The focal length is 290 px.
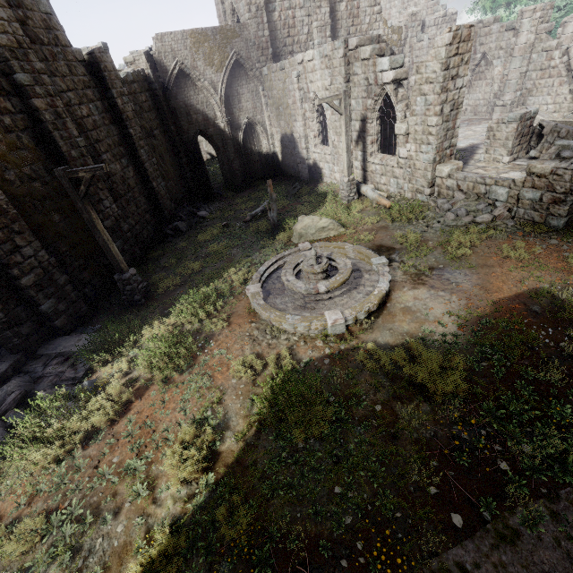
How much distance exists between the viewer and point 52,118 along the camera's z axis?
32.8 ft

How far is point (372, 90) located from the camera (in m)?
13.0

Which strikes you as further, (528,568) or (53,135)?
(53,135)

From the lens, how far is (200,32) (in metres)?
17.8

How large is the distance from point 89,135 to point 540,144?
1974 cm

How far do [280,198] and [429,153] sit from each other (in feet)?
29.5

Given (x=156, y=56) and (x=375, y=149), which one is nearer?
(x=375, y=149)

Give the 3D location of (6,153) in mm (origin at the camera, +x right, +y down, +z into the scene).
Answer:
(-8522, -4050, 8727)

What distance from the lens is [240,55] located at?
19.5 metres

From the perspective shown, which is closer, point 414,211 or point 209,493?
point 209,493

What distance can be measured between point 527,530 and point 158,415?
6.44 meters

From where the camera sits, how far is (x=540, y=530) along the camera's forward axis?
3.68 metres

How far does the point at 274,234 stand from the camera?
13.2m

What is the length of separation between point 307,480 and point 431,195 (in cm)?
1191

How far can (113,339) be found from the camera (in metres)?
8.37

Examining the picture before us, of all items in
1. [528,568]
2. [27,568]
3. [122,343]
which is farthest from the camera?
[122,343]

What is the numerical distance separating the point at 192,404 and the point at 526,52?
27.6 metres

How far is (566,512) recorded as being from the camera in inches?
149

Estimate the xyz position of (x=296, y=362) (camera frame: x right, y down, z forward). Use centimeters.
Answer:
(23, 170, 643)

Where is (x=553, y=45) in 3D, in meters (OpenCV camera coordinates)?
(16.16, -14.59, 17.33)

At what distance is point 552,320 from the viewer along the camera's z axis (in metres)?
6.23

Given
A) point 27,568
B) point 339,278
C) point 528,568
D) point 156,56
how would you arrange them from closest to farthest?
point 528,568 → point 27,568 → point 339,278 → point 156,56

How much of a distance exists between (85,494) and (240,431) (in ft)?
9.52
